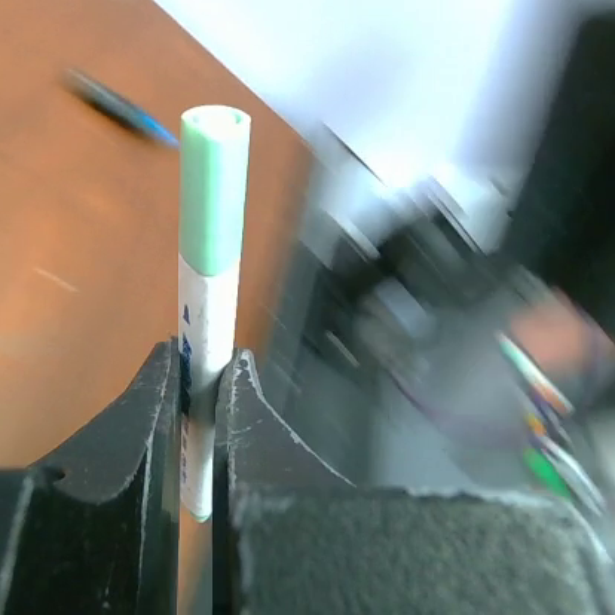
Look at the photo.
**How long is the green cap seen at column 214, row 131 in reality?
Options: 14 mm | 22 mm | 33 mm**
33 mm

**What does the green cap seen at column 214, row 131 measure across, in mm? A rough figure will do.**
13 mm

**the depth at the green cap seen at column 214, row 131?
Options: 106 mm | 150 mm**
106 mm

